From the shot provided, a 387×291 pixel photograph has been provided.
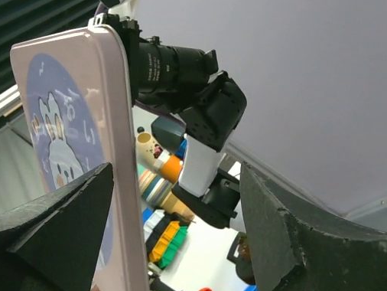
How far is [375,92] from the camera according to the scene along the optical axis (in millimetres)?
596

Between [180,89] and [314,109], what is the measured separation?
0.436 metres

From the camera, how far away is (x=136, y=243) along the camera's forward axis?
0.195 meters

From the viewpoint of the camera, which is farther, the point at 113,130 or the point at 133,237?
the point at 133,237

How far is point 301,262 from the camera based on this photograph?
6.8cm

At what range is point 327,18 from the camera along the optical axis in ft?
1.799

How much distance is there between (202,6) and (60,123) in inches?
21.14

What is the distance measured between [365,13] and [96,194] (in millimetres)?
574

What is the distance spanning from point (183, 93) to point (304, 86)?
0.385 m

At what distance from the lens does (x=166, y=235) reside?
2078 mm

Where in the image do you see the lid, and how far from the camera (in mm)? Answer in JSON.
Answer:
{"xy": [80, 157], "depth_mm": 209}

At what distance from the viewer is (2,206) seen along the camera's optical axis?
2461mm

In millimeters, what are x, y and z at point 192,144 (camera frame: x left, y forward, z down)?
(2, 446, -2)

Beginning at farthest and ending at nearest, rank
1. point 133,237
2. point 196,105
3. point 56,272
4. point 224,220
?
point 224,220, point 196,105, point 133,237, point 56,272

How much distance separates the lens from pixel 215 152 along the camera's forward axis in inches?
17.00

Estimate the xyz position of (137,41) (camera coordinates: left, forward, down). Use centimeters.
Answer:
(5.7, 29.8, -10.5)

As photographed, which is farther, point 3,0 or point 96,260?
point 3,0

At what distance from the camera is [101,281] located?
0.244 m
